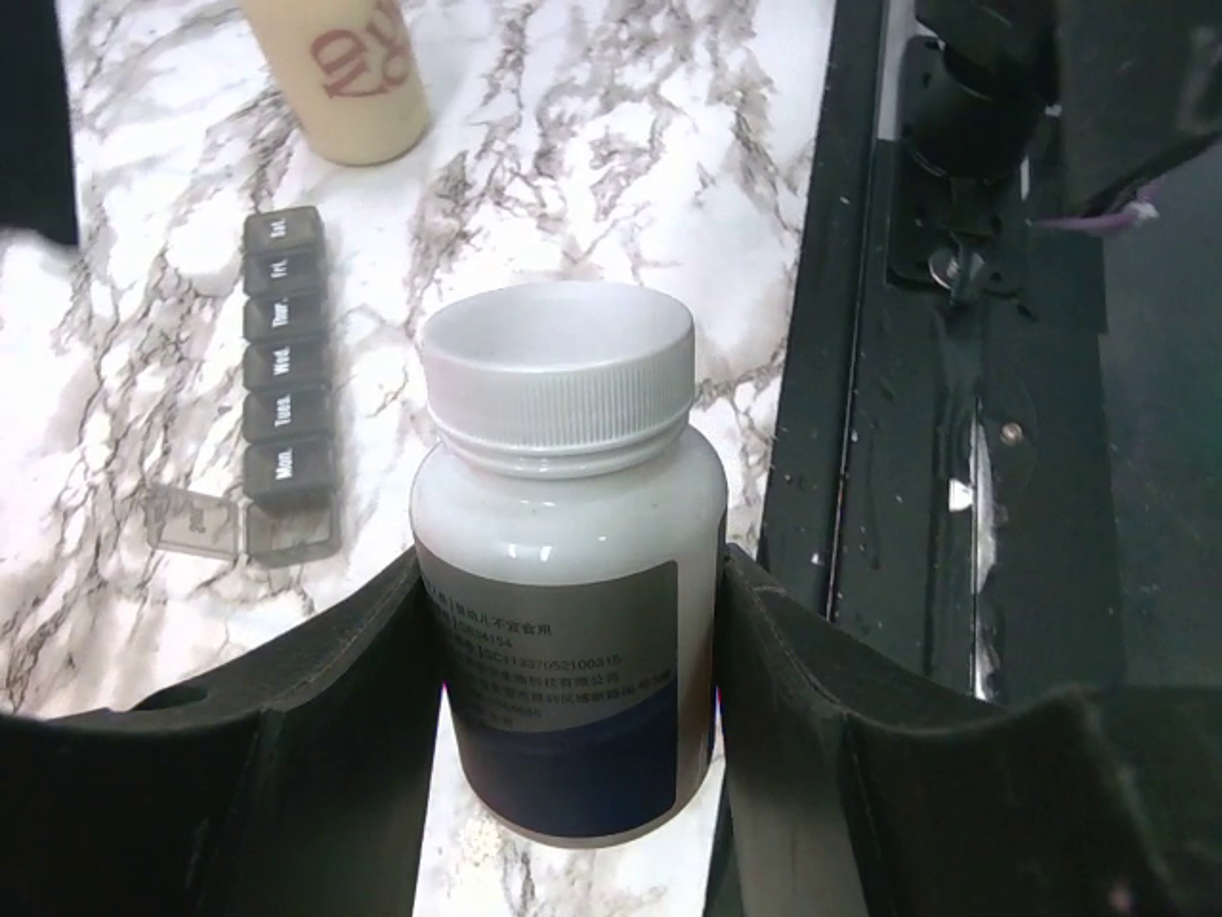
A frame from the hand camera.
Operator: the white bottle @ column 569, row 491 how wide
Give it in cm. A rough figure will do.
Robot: 4 centimeters, roughly.
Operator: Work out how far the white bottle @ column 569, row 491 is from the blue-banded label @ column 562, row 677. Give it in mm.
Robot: Approximately 28 millimeters.
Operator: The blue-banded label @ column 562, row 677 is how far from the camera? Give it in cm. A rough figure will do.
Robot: It's 11 centimeters away.
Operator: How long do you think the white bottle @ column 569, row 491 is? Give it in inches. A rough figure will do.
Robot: I'd say 4 inches.
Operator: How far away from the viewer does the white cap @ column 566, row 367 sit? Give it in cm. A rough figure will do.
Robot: It's roughly 9 centimeters from the lens.
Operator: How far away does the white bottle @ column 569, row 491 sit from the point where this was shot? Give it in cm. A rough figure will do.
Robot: Roughly 10 centimeters from the viewpoint.
